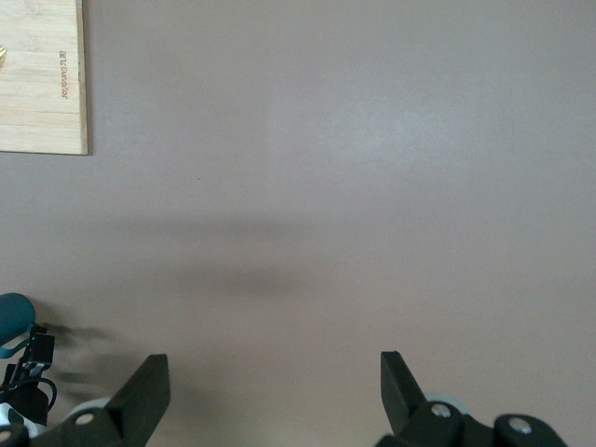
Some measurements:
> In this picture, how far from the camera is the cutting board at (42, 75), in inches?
Maybe 21.9 inches.
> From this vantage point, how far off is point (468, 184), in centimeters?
55.7 centimeters from the camera.
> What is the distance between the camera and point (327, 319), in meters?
The camera is 0.603 meters from point (327, 319).
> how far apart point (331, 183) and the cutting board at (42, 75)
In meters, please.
My estimate is 0.483 meters.
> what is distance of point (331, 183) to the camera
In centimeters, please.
Approximately 57.0 centimeters.
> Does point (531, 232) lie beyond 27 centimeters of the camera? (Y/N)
Y
